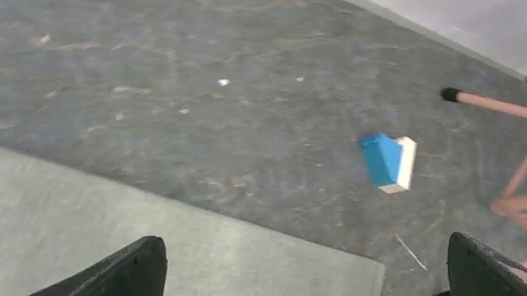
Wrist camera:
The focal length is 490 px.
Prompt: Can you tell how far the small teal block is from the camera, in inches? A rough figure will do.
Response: approx. 22 inches

